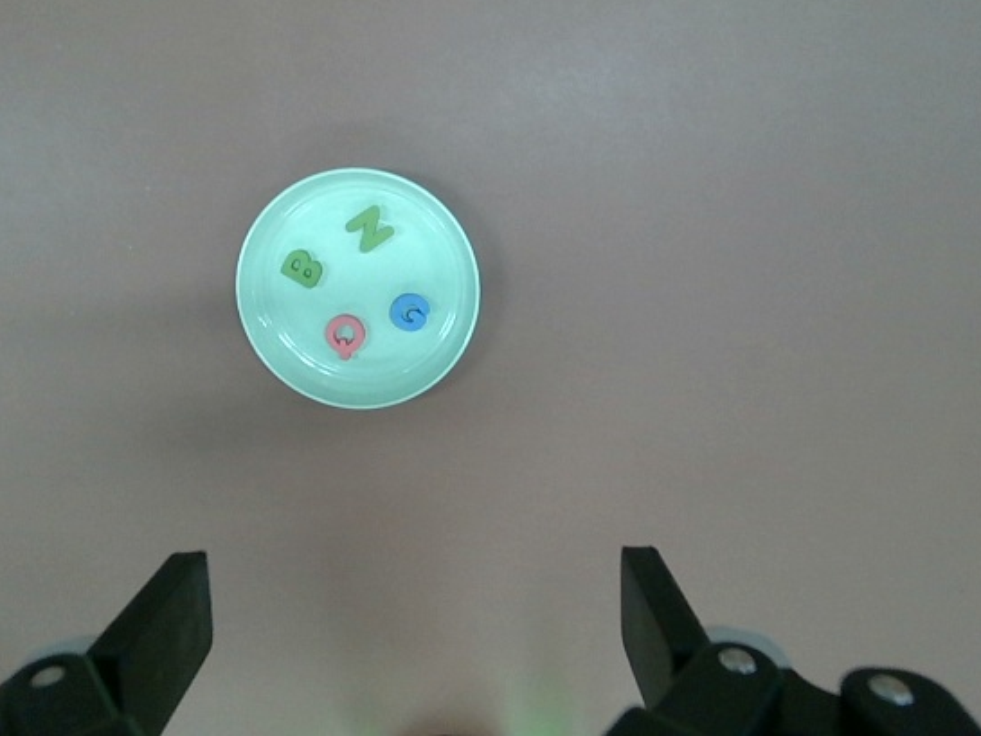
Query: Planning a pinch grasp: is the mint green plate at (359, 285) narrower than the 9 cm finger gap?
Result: No
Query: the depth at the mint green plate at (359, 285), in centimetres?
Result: 58.5 cm
